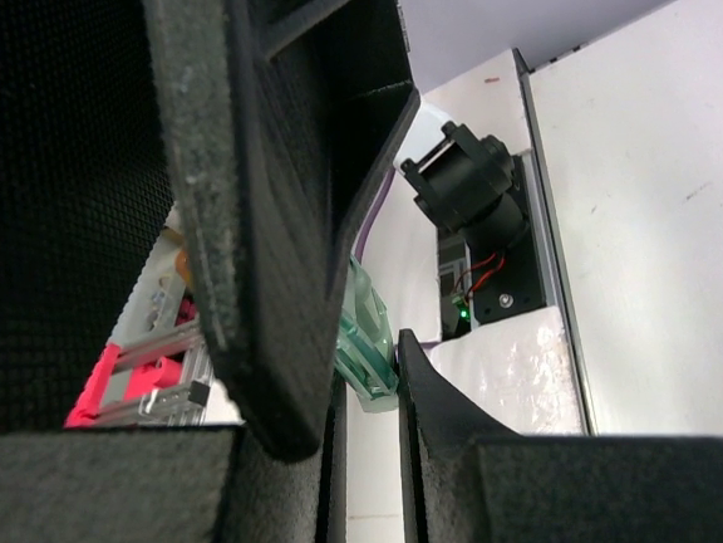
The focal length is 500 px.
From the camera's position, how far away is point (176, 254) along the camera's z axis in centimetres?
243.5

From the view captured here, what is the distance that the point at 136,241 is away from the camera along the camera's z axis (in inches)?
2.80

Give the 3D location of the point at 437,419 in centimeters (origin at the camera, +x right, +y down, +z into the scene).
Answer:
(1.3, 2.4, 8.2)

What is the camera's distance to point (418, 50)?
65.6 cm

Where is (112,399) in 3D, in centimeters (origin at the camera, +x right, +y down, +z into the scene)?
(-42.8, 21.9, 86.0)

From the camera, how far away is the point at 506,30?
622mm

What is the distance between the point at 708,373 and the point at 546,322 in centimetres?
12.7

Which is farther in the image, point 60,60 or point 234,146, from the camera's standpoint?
point 60,60

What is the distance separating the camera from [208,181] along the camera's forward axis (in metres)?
0.035

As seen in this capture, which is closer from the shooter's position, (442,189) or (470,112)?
(442,189)

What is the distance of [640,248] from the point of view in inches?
16.56

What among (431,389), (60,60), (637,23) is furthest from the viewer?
(637,23)

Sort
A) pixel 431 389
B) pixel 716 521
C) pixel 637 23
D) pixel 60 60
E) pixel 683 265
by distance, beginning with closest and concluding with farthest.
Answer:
pixel 716 521 → pixel 60 60 → pixel 431 389 → pixel 683 265 → pixel 637 23

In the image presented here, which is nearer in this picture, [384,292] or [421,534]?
[421,534]

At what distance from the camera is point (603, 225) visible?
1.489ft

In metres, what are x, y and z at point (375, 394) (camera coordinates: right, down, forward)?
(0.004, 0.032, 0.130)

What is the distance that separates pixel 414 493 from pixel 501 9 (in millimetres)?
662

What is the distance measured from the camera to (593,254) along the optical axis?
446 millimetres

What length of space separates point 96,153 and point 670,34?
24.43 inches

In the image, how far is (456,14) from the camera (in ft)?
2.002

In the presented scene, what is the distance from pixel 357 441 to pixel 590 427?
0.231 metres

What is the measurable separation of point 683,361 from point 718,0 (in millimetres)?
392

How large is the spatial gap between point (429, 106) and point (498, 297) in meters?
0.192
